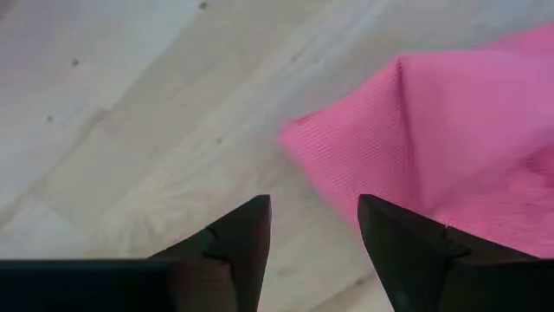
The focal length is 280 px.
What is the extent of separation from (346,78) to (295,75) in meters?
0.027

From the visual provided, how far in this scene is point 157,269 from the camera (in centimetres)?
3.3

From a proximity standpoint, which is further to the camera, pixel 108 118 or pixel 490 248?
pixel 108 118

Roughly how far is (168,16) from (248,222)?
0.141 meters

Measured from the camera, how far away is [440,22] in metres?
0.137

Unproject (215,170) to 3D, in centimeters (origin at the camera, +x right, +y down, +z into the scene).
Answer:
(-3.7, 0.6, 16.1)

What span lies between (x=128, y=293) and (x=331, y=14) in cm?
15.0

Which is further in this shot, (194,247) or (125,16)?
(125,16)

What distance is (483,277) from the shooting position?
4.8 centimetres

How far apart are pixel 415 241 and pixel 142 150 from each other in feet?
0.503

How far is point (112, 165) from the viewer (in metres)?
0.172

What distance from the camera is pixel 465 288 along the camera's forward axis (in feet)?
0.170

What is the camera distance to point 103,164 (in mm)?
173

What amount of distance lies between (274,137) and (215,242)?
0.097 m

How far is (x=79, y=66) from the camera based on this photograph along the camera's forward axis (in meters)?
0.171

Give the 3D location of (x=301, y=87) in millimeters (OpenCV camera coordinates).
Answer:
(12, -38, 150)

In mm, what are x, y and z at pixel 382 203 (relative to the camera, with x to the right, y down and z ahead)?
(33, 14, 91)

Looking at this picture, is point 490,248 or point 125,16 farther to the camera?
point 125,16

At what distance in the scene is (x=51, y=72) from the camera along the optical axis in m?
0.171

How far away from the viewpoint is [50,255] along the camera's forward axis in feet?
0.612
